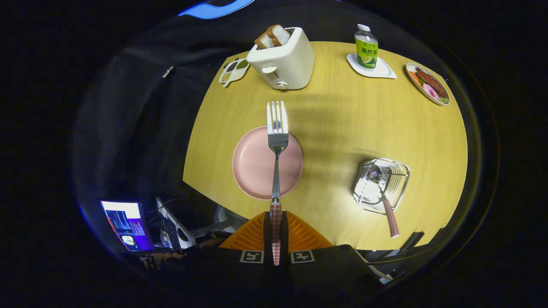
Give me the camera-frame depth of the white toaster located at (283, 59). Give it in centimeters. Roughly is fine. about 23 centimeters
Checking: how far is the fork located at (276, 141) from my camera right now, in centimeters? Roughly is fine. about 15 centimeters
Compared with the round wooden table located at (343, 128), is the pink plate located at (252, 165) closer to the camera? no
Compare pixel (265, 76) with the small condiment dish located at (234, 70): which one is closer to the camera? pixel (265, 76)
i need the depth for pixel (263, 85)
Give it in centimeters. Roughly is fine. about 42 centimeters
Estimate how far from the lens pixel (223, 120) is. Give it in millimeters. about 471 millimeters
